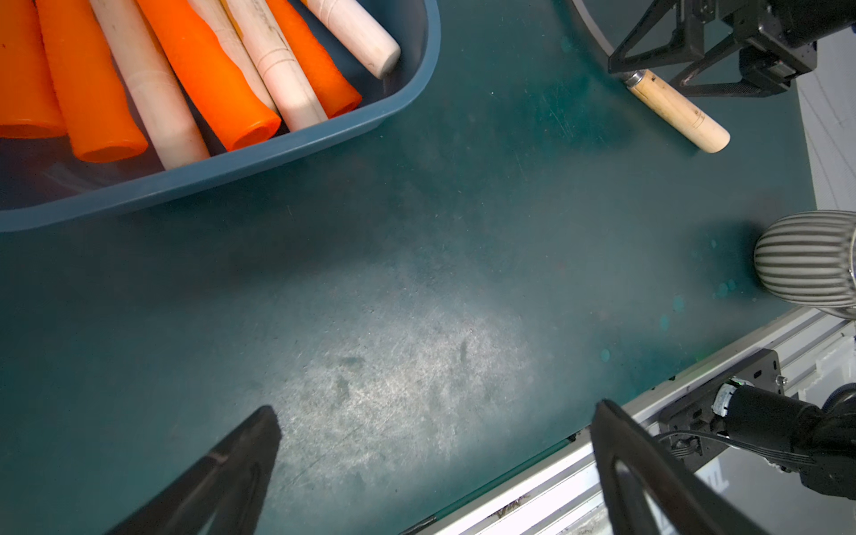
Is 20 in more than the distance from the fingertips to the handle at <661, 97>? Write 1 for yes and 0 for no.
1
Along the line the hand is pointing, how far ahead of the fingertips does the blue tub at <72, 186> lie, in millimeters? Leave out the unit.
109
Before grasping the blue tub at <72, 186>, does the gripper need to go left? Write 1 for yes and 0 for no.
1
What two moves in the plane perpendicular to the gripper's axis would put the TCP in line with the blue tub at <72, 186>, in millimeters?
left 203; up 46
